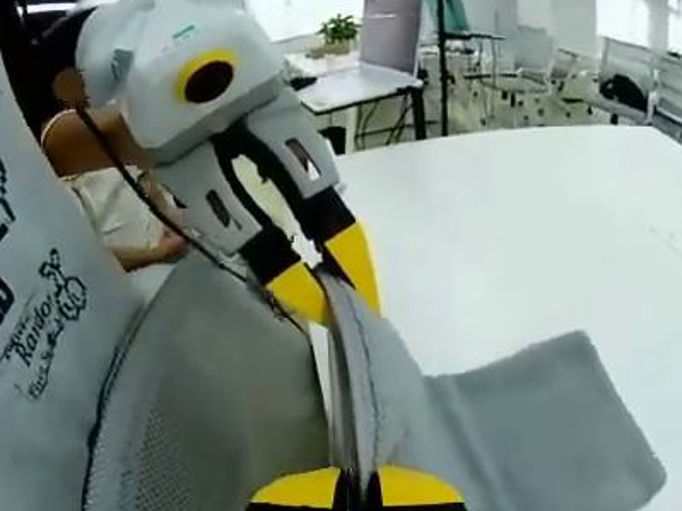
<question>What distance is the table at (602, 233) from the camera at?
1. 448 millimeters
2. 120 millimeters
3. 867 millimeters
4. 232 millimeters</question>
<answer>1. 448 millimeters</answer>
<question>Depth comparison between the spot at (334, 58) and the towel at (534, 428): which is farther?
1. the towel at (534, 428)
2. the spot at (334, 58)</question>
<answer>2. the spot at (334, 58)</answer>
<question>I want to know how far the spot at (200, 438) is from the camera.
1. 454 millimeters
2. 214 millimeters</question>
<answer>2. 214 millimeters</answer>
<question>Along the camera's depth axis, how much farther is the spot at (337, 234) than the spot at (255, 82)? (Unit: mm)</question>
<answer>25 millimeters</answer>
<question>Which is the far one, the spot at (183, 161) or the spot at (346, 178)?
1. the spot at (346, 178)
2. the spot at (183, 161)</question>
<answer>1. the spot at (346, 178)</answer>
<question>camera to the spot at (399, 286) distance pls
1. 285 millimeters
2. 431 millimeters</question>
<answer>2. 431 millimeters</answer>
